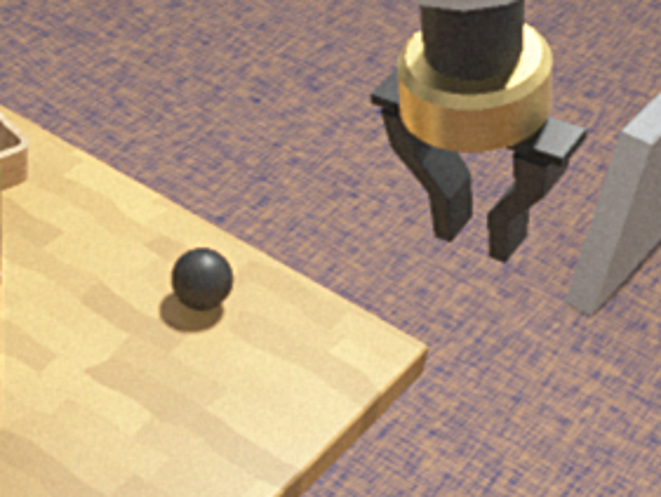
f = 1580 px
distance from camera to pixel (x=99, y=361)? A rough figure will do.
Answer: 40 inches
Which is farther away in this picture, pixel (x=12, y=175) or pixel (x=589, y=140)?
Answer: pixel (x=589, y=140)
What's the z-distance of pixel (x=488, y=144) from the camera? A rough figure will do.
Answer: 27 inches
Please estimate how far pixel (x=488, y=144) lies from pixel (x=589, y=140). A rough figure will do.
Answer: 75 inches
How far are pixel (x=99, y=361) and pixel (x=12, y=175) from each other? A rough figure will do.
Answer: 7 inches
